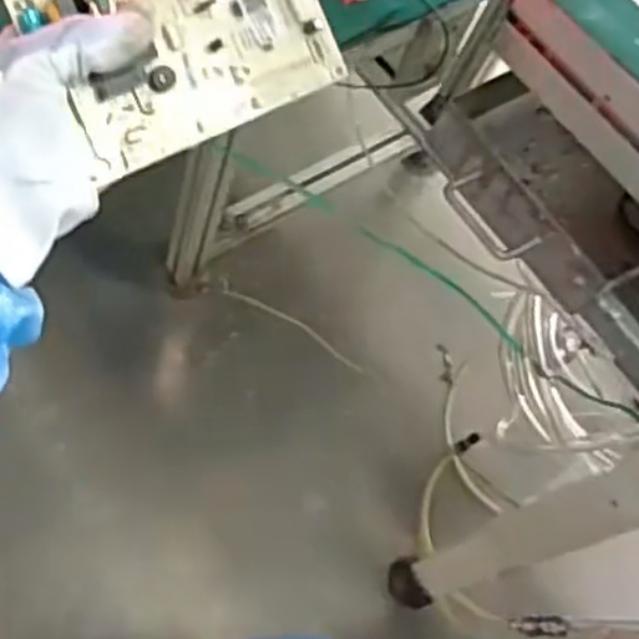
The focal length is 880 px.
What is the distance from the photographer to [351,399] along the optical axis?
1314 millimetres

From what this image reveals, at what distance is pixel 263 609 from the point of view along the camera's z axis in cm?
126.5

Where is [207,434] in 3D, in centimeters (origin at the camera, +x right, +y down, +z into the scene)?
(-17.0, 16.2, 130.9)

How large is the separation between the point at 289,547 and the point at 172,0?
39.08 inches

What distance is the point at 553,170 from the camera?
2.091 ft

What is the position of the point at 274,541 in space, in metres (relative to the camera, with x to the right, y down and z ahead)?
(-0.071, 0.298, 1.273)

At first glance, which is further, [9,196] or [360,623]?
[360,623]

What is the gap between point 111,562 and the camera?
1316 mm

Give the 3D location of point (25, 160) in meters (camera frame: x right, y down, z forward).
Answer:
(-0.119, -0.064, 0.335)

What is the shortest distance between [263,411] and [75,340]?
31.6 centimetres

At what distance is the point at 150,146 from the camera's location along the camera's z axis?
38.6 cm

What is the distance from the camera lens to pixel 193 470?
131.6 centimetres

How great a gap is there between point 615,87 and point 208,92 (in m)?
0.239

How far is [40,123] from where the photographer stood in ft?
1.103

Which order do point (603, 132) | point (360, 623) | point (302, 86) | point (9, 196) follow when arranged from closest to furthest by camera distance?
point (9, 196) < point (302, 86) < point (603, 132) < point (360, 623)

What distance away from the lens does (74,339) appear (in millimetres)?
1333

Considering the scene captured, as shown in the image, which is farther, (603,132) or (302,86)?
(603,132)

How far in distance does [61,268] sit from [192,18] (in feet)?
3.211

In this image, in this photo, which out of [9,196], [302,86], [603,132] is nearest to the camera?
[9,196]

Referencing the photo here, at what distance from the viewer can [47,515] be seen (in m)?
1.333

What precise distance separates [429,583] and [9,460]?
26.02 inches

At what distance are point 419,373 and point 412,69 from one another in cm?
75.8
